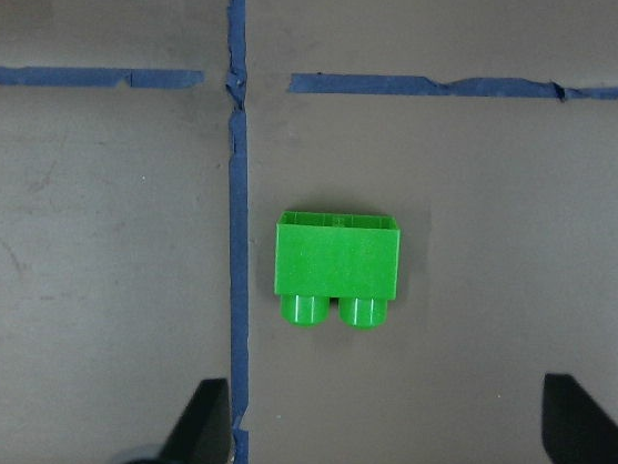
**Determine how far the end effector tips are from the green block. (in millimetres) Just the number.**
106

